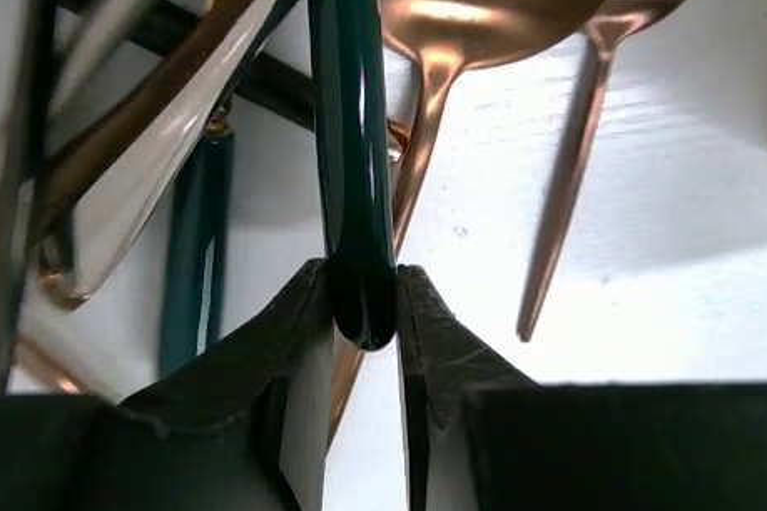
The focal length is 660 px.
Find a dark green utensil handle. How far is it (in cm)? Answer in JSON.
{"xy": [345, 20], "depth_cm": 11.3}
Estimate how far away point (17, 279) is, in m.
0.14
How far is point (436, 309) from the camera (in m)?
0.11
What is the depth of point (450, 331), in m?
0.10
